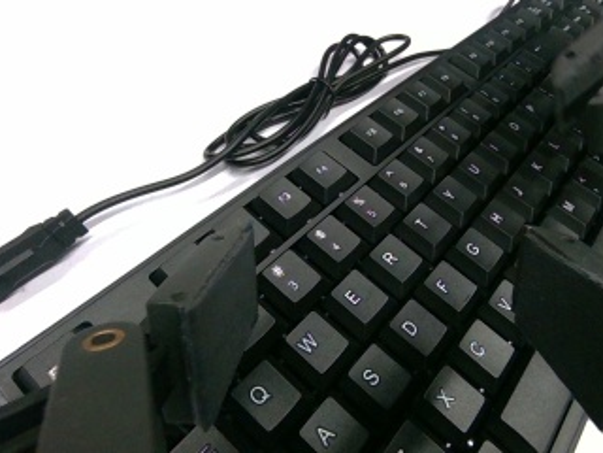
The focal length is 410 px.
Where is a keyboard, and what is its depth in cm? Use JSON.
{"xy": [391, 365], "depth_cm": 11.5}
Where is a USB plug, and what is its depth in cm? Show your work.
Pixel: (2, 268)
Edges: (2, 248), (23, 284)
Size in pixels = √((23 − 2)² + (284 − 248)²) = 42 px
Physical size ≈ 1.3 cm
Distance from the camera = focal length × physical size / size in pixels = 410 × 1.3 / 42 = 12.7 cm
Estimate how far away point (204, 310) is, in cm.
6.6
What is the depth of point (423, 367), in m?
0.118
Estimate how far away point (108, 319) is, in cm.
11.1
